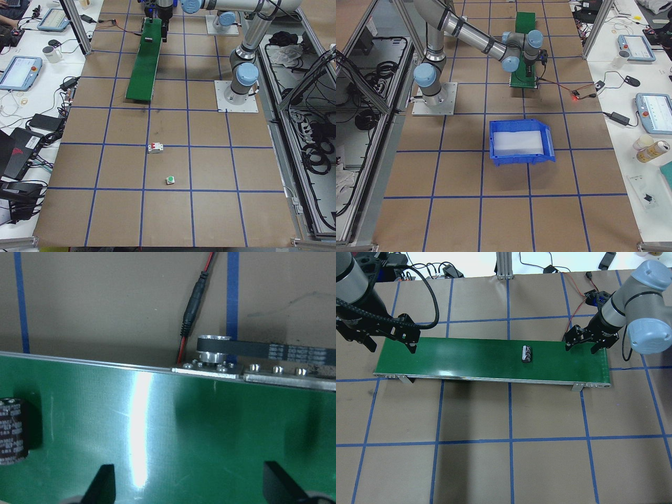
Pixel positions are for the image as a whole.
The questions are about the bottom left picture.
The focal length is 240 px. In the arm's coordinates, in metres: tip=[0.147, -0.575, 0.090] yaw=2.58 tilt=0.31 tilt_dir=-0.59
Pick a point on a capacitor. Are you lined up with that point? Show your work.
Capacitor: pixel (11, 431)
Spot straight below the gripper: (194, 454)
Offset right in the image: about -0.153 m
Offset up in the image: about 0.012 m
Image right, in the arm's axes = (cos(yaw), sin(yaw)) = (cos(2.58), sin(2.58)) = (-0.846, 0.533)
Image up, in the arm's axes = (-sin(yaw), cos(yaw)) = (-0.533, -0.846)
Move = offset right * image right + offset up * image up = -0.153 * (-0.846, 0.533) + 0.012 * (-0.533, -0.846) = (0.123, -0.092) m
New position = tip + move = (0.147, -0.575) + (0.123, -0.092) = (0.270, -0.667) m
Length of the move = sqrt(0.123^2 + (-0.092)^2) = 0.154 m
Lined up (within 0.02 m)? 0.154 >= 0.02, so no
